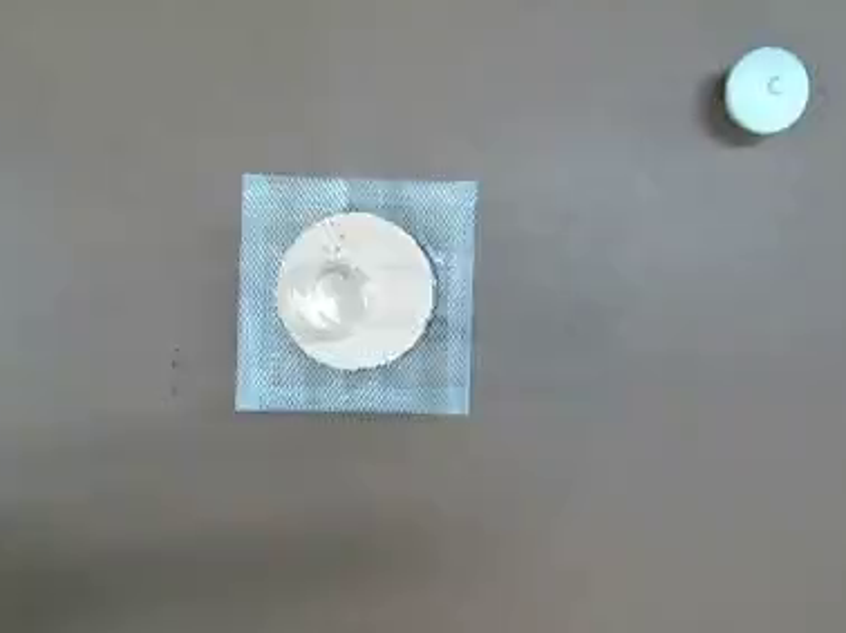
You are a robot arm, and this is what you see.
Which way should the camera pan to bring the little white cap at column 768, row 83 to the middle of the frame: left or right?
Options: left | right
right
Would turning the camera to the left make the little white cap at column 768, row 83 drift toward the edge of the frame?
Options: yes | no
yes
